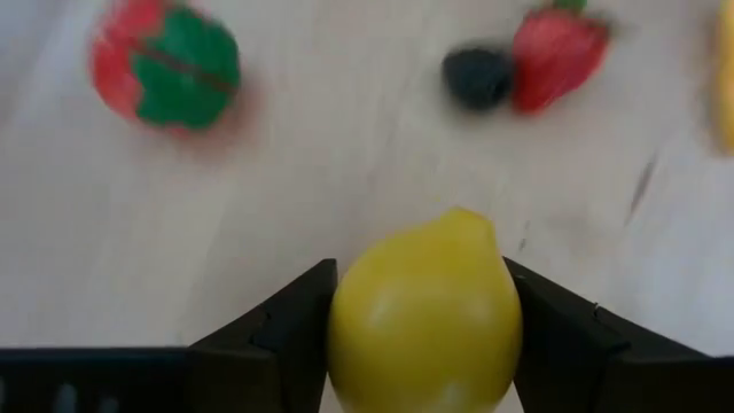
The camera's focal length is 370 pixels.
**Work out how far the gripper fingertips are from the lemon at pixel <423, 312>.
A. 2 centimeters
B. 8 centimeters
C. 4 centimeters**
C.

